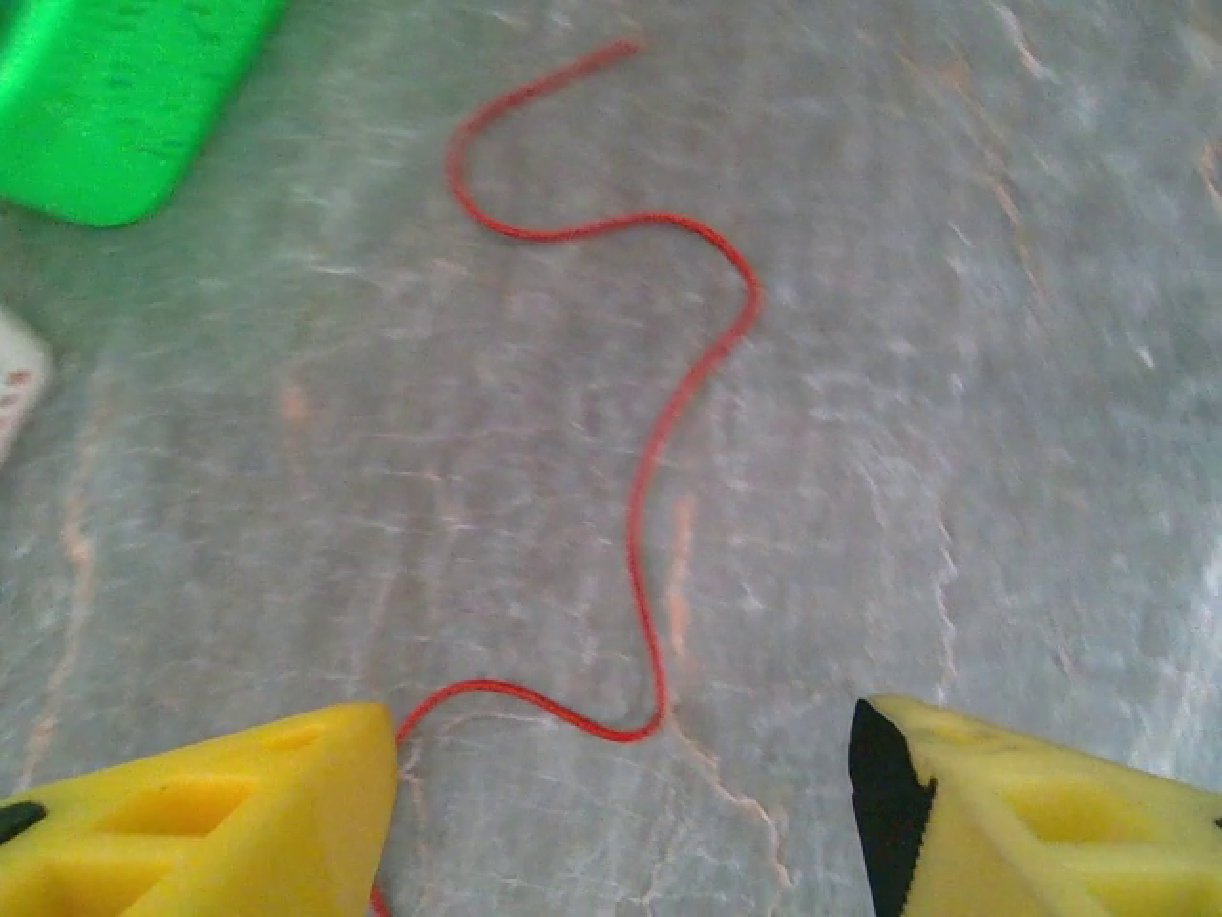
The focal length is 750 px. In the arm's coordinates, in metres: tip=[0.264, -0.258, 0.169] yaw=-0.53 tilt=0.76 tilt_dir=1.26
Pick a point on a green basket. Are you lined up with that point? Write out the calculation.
Green basket: at (117, 86)
Spot straight below the gripper: (718, 705)
Error right in the image ≈ -0.219 m
Error up in the image ≈ 0.235 m
Image right, in the arm's axes = (cos(yaw), sin(yaw)) = (cos(-0.53), sin(-0.53)) = (0.863, -0.506)
Image up, in the arm's axes = (-sin(yaw), cos(yaw)) = (0.506, 0.863)
Move = error right · image right + error up · image up = -0.219 · (0.863, -0.506) + 0.235 · (0.506, 0.863) = (-0.070, 0.314) m
Target = tip + move = (0.264, -0.258) + (-0.070, 0.314) = (0.194, 0.056) m
Length of the move = √((-0.070)² + 0.314²) = 0.322 m
Lined up (within 0.02 m)? 0.322 ≥ 0.02, so no
